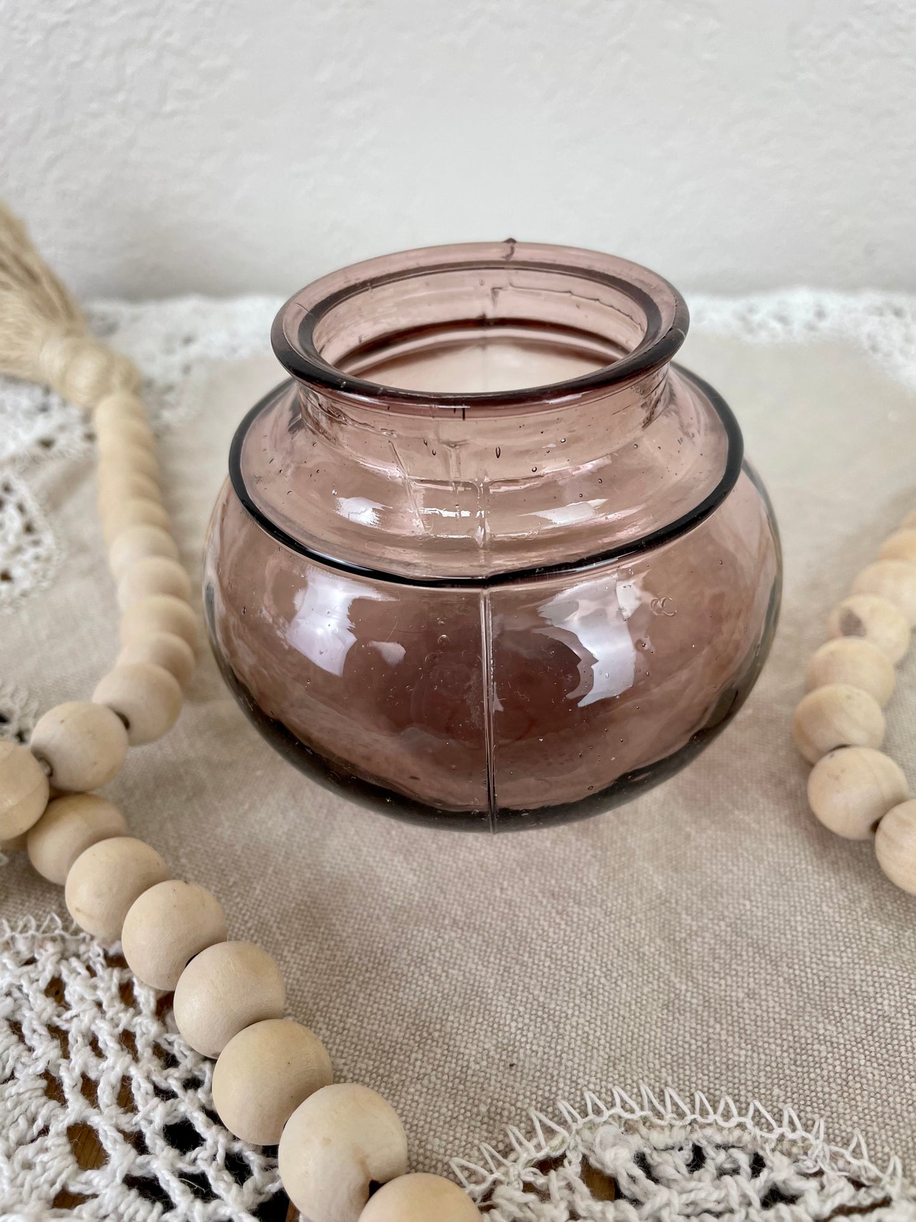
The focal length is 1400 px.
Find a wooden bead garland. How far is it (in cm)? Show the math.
Position in the image: (267, 1078)
Endpoints: (229, 1129), (305, 1028)
Size in the image = sqrt((305 - 229)**2 + (1129 - 1028)**2) = 126 px
Actual size ~ 1.9 cm
Depth = focal length * actual size / size in the image = 1400 * 1.9 / 126 = 21.1 cm
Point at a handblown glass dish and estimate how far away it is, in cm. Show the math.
Position in the image: (487, 540)
Endpoints: (463, 247), (516, 824)
Size in the image = sqrt((516 - 463)**2 + (824 - 247)**2) = 579 px
Actual size ~ 9.0 cm
Depth = focal length * actual size / size in the image = 1400 * 9.0 / 579 = 21.8 cm
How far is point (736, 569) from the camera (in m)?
0.23
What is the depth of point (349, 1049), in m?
0.22
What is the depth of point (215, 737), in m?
0.28
